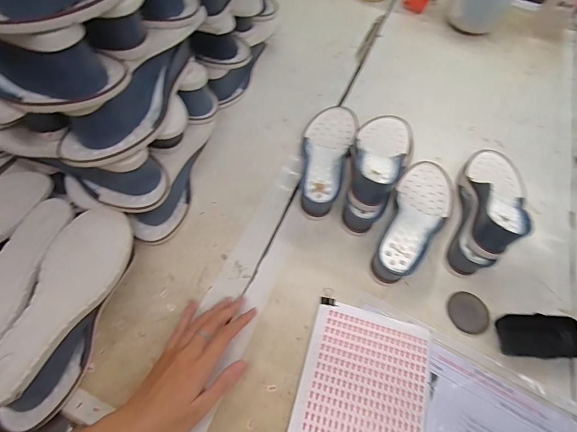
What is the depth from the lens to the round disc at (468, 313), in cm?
46.2
